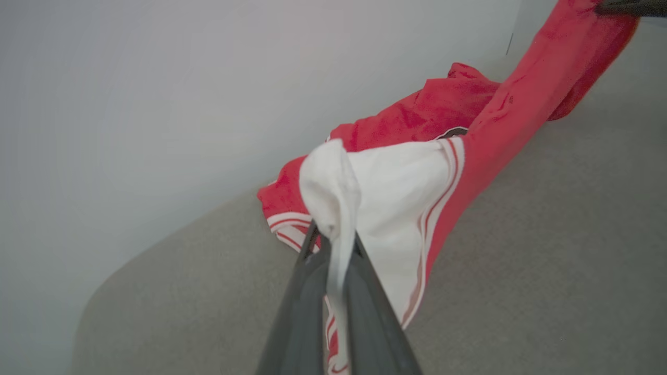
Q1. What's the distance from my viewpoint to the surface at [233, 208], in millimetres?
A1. 346

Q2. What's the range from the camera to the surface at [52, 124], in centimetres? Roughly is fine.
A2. 28

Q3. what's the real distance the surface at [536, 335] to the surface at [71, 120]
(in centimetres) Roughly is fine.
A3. 52

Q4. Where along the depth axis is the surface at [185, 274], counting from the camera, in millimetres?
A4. 302

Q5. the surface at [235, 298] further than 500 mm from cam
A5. No

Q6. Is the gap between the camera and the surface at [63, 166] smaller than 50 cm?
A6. Yes

